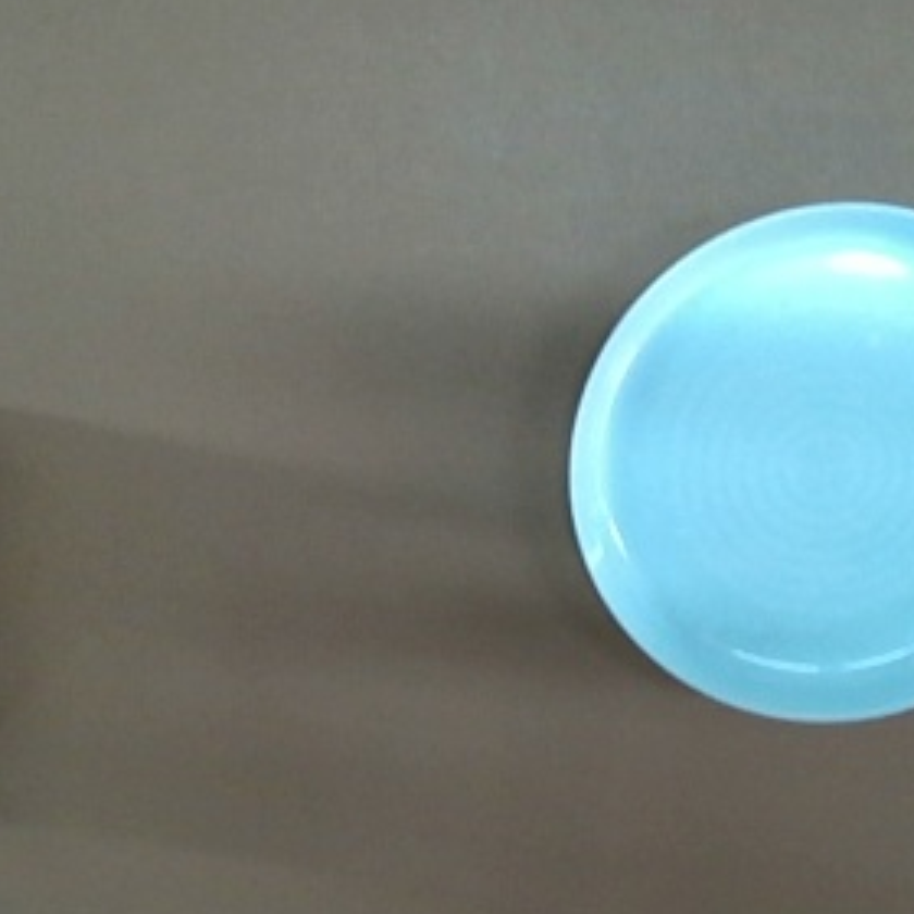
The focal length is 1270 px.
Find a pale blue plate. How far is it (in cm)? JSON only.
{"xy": [840, 448], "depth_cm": 45.6}
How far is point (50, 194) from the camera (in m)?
0.47
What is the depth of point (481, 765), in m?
0.52
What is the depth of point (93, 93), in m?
0.46
